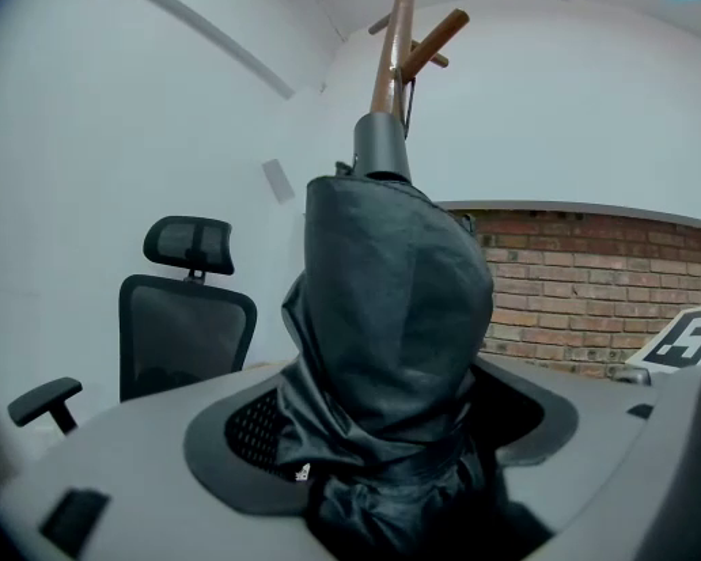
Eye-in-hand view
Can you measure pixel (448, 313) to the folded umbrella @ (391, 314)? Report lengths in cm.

2.2

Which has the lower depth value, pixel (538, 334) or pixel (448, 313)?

pixel (448, 313)

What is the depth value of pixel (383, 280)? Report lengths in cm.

7.2

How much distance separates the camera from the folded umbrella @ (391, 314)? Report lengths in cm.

7.2

